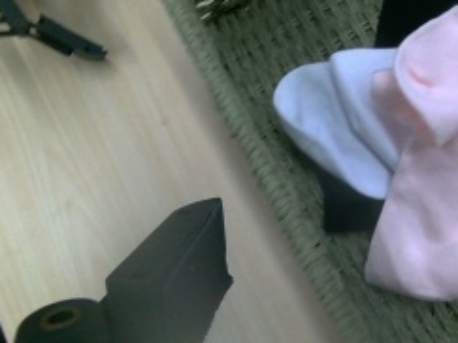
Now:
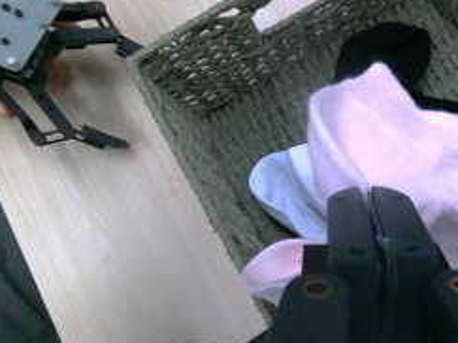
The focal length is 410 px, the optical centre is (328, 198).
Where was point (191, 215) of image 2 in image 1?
[186, 152]
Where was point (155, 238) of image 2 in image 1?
[136, 181]
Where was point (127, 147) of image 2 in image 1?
[103, 60]
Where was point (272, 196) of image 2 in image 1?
[302, 125]
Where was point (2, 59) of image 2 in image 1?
out of view
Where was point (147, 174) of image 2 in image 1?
[130, 96]
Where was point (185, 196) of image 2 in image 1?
[180, 127]
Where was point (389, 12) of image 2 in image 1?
out of view
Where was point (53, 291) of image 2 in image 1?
out of view
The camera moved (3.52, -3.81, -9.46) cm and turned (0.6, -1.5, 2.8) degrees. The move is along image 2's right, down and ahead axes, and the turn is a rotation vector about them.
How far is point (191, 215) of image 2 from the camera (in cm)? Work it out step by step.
In image 1: (186, 152)
Lens distortion: small
Without the rotation = (186, 152) rotated by (-0.6, 1.5, -2.8) degrees = (196, 163)
Parallax in y = 163 − 215 = -52 px
Pixels from centre = 163 − 198 = -35 px
Depth = (focal length × move down − pixels from centre × move ahead) ÷ parallax = (410 × (-3.81) − (-35) × (-9.46)) ÷ (-52) = (-1562.1 − 331.1) ÷ (-52) = -1893.2 ÷ (-52) = 36.4 cm
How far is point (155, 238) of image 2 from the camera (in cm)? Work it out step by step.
In image 1: (136, 181)
Lens distortion: small
Without the rotation = (136, 181) rotated by (-0.6, 1.5, -2.8) degrees = (148, 194)
Parallax in y = 194 − 238 = -44 px
Pixels from centre = 194 − 198 = -4 px
Depth = (focal length × move down − pixels from centre × move ahead) ÷ parallax = (410 × (-3.81) − (-4) × (-9.46)) ÷ (-44) = (-1562.1 − 37.84) ÷ (-44) = -1599.94 ÷ (-44) = 36.4 cm
